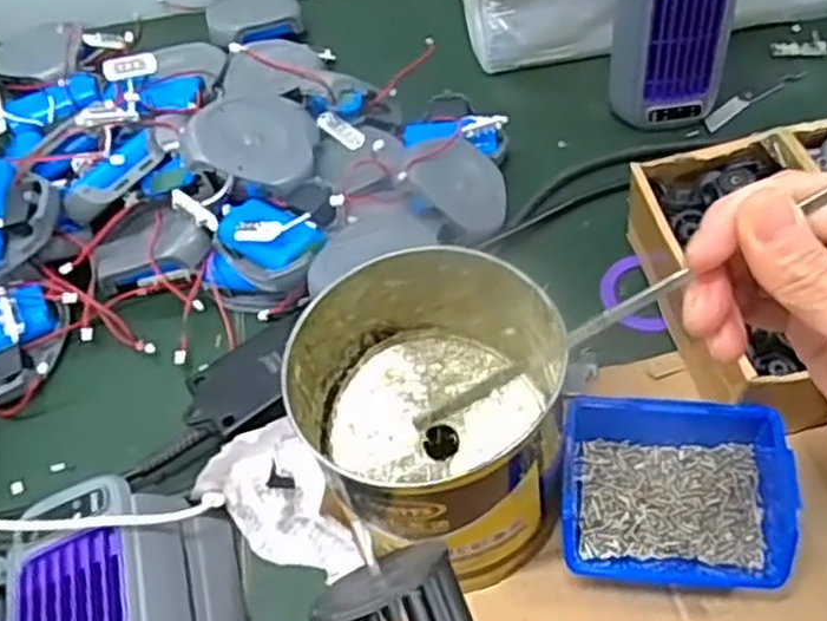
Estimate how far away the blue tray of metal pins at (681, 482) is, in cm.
41.8
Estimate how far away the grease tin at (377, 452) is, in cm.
39.6
